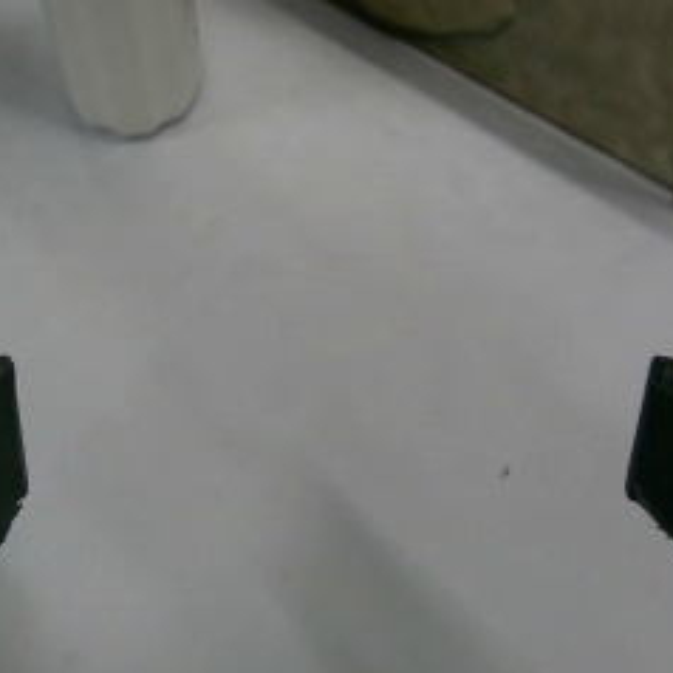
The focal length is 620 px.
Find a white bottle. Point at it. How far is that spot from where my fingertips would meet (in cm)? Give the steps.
Where the fingertips would meet: pixel (319, 374), depth ≈ 11.2 cm
White bottle: pixel (128, 43), depth ≈ 20.8 cm
Ahead = object depth − fingertip depth = 20.8 − 11.2 = 9.6 cm
Right of the fingertips ≈ -5.7 cm
Down from the fingertips ≈ -10.7 cm
Straight-line distance = √(ahead² + right² + down²) = √(9.6² + (-5.7)² + (-10.7)²) = 15.5 cm
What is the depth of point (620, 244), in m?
0.204
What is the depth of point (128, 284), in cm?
19.6
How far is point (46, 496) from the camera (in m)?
0.156
